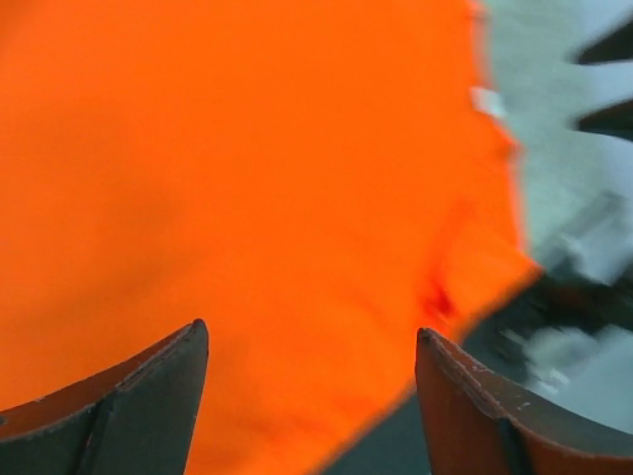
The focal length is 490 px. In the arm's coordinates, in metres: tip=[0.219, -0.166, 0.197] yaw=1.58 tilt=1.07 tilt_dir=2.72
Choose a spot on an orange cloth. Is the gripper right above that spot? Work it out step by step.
Orange cloth: at (258, 155)
Spot straight below the gripper: (137, 315)
Error right in the image ≈ 0.080 m
Error up in the image ≈ 0.112 m
Image right, in the arm's axes = (cos(yaw), sin(yaw)) = (cos(1.58), sin(1.58)) = (-0.009, 1.000)
Image up, in the arm's axes = (-sin(yaw), cos(yaw)) = (-1.000, -0.009)
Move = error right × image right + error up × image up = 0.080 × (-0.009, 1.000) + 0.112 × (-1.000, -0.009) = (-0.113, 0.079) m
Goal = tip + move = (0.219, -0.166) + (-0.113, 0.079) = (0.106, -0.087) m
Distance to move = √((-0.113)² + 0.079²) = 0.138 m
Lined up (within 0.02 m)? 0.138 ≥ 0.02, so no
